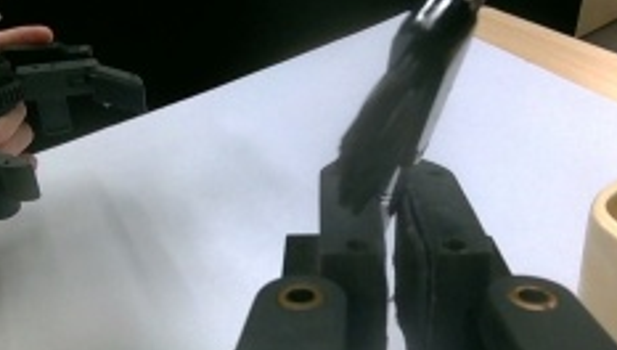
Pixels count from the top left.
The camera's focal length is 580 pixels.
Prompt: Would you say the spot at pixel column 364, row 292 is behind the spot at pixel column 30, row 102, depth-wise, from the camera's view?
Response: No.

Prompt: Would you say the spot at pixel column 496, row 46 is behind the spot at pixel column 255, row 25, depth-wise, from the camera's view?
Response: No.

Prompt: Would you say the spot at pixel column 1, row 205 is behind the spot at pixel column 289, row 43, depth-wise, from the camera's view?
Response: No.

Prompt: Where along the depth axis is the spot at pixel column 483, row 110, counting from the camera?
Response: 479 millimetres.

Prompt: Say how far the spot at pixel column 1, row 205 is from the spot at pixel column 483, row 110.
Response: 367 millimetres.

